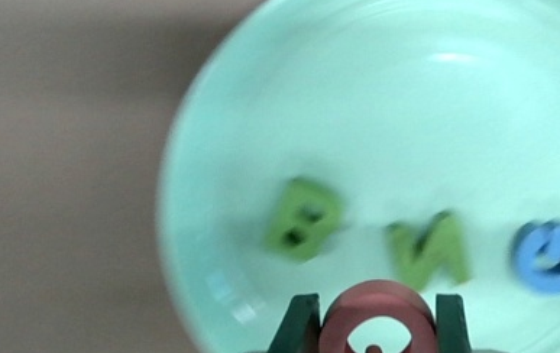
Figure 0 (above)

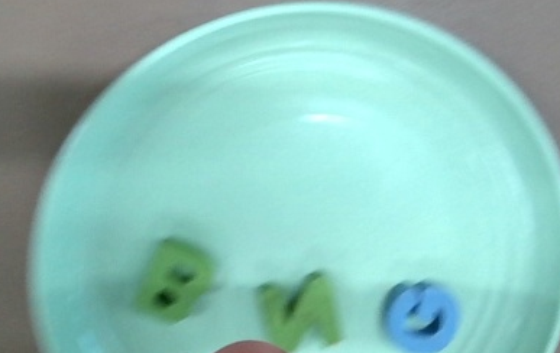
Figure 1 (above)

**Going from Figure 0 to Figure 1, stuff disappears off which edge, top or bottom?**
Bottom

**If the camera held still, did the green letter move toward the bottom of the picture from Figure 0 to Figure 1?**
Yes

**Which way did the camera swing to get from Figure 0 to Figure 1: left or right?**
Right

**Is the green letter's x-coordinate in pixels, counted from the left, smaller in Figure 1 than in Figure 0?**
Yes

